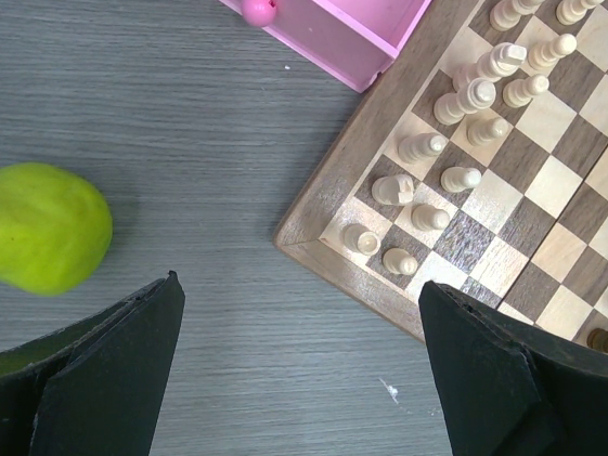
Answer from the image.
Along the camera's viewing axis, the spot at (143, 139) is 26.3 cm out.
The photo places the spot at (126, 261) at a depth of 26.8 cm.
The spot at (369, 73) has a depth from the camera of 23.5 cm.
Between the spot at (181, 296) and the spot at (160, 447), the lens is nearest to the spot at (181, 296).
Between the spot at (369, 73) and the spot at (181, 296), the distance is 15.9 cm.
From the lens, the spot at (129, 118) is about 26.2 cm away.
